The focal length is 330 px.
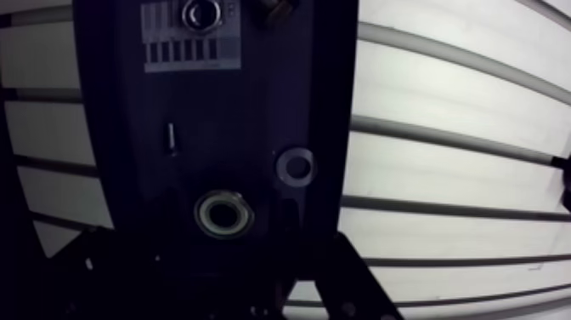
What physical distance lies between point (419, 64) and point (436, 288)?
0.615 feet

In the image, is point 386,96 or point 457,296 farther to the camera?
point 457,296

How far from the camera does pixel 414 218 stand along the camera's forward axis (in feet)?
0.671

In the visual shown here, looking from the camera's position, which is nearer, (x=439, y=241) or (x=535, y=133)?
(x=535, y=133)

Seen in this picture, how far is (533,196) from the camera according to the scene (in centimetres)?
19.9

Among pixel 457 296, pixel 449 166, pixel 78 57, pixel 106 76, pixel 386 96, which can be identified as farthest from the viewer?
pixel 457 296

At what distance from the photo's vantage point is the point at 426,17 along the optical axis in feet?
0.476

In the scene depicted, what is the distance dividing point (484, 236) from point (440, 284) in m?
0.056

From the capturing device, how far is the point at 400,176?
0.619 ft

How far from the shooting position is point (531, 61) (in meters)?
0.152

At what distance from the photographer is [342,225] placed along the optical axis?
8.08 inches

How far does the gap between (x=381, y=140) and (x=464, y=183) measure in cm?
7.1

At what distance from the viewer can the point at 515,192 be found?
19.7 centimetres

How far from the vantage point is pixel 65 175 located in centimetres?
18.7

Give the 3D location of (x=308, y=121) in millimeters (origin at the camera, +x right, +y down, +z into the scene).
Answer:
(13, -24, 165)

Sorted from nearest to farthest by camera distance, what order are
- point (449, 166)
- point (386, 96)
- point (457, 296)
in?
point (386, 96) < point (449, 166) < point (457, 296)

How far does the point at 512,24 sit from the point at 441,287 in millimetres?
210

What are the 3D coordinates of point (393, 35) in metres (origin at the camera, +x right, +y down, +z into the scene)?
(0.059, -0.071, 0.155)

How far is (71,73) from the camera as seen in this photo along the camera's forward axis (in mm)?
155

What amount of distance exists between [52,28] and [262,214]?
0.172m

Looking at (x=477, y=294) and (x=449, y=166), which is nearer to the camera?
(x=449, y=166)

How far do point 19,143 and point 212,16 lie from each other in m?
0.167

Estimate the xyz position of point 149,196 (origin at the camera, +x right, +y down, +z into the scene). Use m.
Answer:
(-0.080, 0.017, 0.186)
